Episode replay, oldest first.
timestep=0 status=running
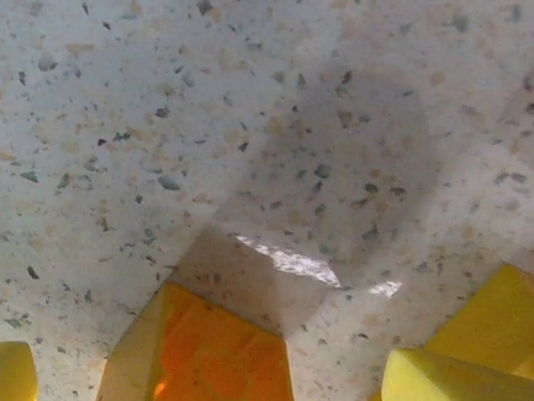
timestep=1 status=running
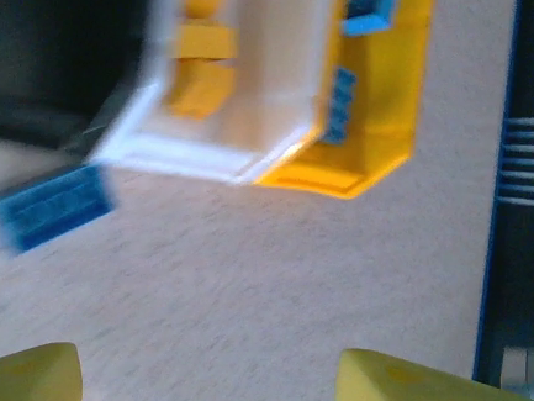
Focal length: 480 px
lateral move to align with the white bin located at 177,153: 19 mm left.
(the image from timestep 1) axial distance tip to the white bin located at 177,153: 198 mm.
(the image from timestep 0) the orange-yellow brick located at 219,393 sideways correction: 2 mm right.
